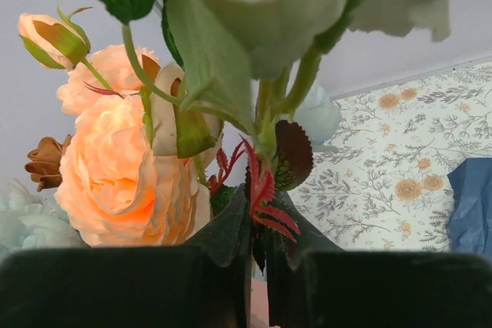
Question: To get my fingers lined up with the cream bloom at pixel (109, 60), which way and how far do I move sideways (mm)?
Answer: 91 millimeters to the left

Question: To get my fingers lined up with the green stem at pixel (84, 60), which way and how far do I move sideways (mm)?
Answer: 94 millimeters to the left

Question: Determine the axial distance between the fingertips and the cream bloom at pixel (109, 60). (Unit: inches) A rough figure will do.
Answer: 3 inches

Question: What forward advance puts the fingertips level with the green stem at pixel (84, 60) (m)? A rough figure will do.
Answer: 0.06 meters

